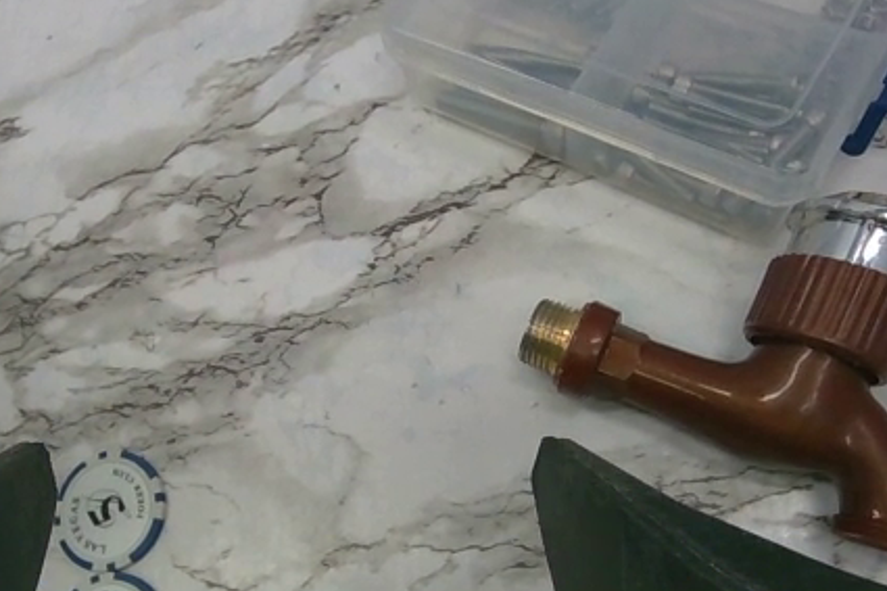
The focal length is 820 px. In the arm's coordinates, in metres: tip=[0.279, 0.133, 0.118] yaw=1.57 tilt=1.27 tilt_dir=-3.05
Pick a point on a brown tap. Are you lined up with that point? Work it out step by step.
Brown tap: at (842, 308)
Where the gripper would land if lowered straight down: (409, 547)
Gap right in the picture ~ 0.117 m
Gap up in the picture ~ 0.045 m
Picture right, in the arm's axes = (cos(yaw), sin(yaw)) = (cos(1.57), sin(1.57)) = (0.001, 1.000)
Picture up, in the arm's axes = (-sin(yaw), cos(yaw)) = (-1.000, 0.001)
Move = gap right * picture right + gap up * picture up = 0.117 * (0.001, 1.000) + 0.045 * (-1.000, 0.001) = (-0.045, 0.117) m
Goal = tip + move = (0.279, 0.133) + (-0.045, 0.117) = (0.234, 0.250) m
Distance to move = sqrt((-0.045)**2 + 0.117**2) = 0.125 m
Lined up (within 0.02 m)? 0.125 >= 0.02, so no
